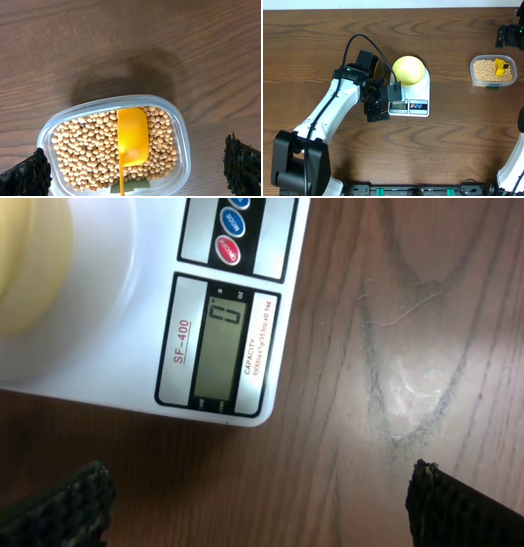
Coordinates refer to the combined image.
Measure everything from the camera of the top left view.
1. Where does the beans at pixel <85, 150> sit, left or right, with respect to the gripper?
left
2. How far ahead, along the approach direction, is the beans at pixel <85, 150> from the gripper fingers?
0.089 m
